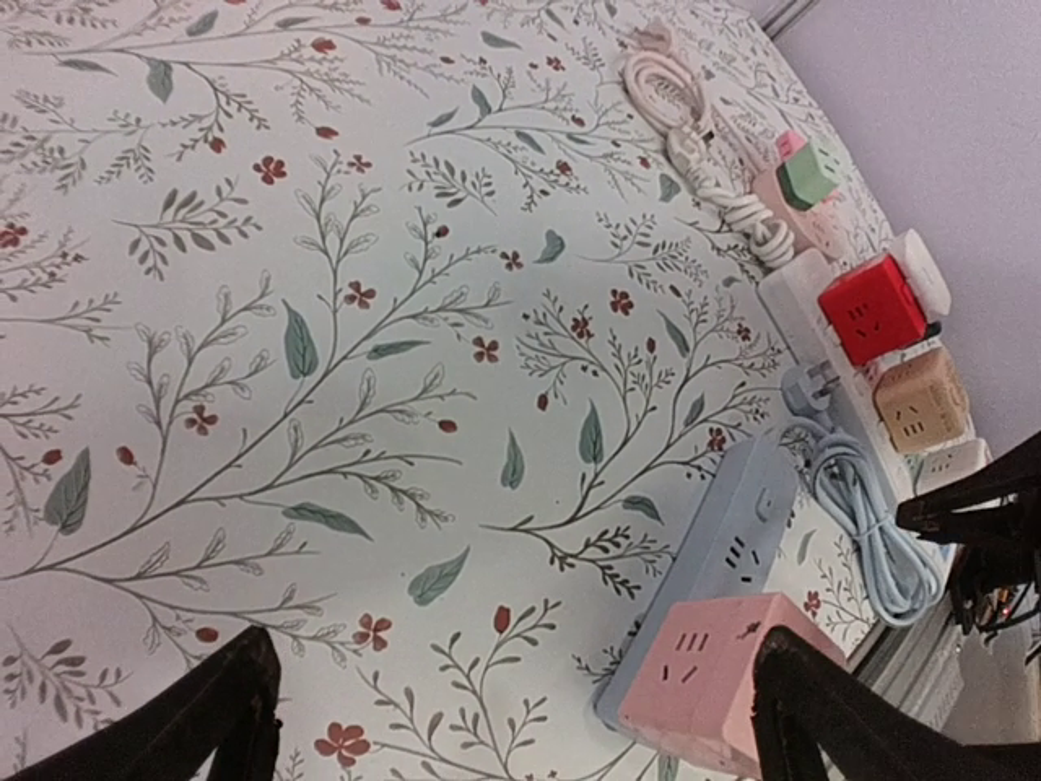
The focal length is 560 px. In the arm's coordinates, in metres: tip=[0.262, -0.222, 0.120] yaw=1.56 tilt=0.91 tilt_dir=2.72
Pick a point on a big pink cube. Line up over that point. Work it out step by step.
Big pink cube: pixel (688, 700)
Where the gripper would land: (371, 625)
Error right in the picture ~ 0.094 m
Error up in the picture ~ -0.026 m
Picture right, in the arm's axes = (cos(yaw), sin(yaw)) = (cos(1.56), sin(1.56)) = (0.011, 1.000)
Picture up, in the arm's axes = (-sin(yaw), cos(yaw)) = (-1.000, 0.011)
Move = error right * picture right + error up * picture up = 0.094 * (0.011, 1.000) + (-0.026) * (-1.000, 0.011) = (0.027, 0.094) m
New position = tip + move = (0.262, -0.222) + (0.027, 0.094) = (0.289, -0.128) m
Distance to move = sqrt(0.027**2 + 0.094**2) = 0.098 m
Lined up before moving (within 0.02 m)? 0.098 >= 0.02, so no
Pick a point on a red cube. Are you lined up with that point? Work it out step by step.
Red cube: pixel (869, 305)
Where the gripper would land: (371, 625)
Error right in the picture ~ 0.295 m
Error up in the picture ~ 0.187 m
Picture right, in the arm's axes = (cos(yaw), sin(yaw)) = (cos(1.56), sin(1.56)) = (0.011, 1.000)
Picture up, in the arm's axes = (-sin(yaw), cos(yaw)) = (-1.000, 0.011)
Move = error right * picture right + error up * picture up = 0.295 * (0.011, 1.000) + 0.187 * (-1.000, 0.011) = (-0.184, 0.297) m
New position = tip + move = (0.262, -0.222) + (-0.184, 0.297) = (0.078, 0.075) m
Distance to move = sqrt((-0.184)**2 + 0.297**2) = 0.349 m
Lined up (within 0.02 m)? 0.349 >= 0.02, so no
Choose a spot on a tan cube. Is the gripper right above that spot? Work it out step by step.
Tan cube: pixel (919, 397)
Where the gripper would land: (371, 625)
Error right in the picture ~ 0.342 m
Error up in the picture ~ 0.126 m
Picture right, in the arm's axes = (cos(yaw), sin(yaw)) = (cos(1.56), sin(1.56)) = (0.011, 1.000)
Picture up, in the arm's axes = (-sin(yaw), cos(yaw)) = (-1.000, 0.011)
Move = error right * picture right + error up * picture up = 0.342 * (0.011, 1.000) + 0.126 * (-1.000, 0.011) = (-0.122, 0.343) m
New position = tip + move = (0.262, -0.222) + (-0.122, 0.343) = (0.140, 0.121) m
Distance to move = sqrt((-0.122)**2 + 0.343**2) = 0.364 m
Lined up (within 0.02 m)? 0.364 >= 0.02, so no
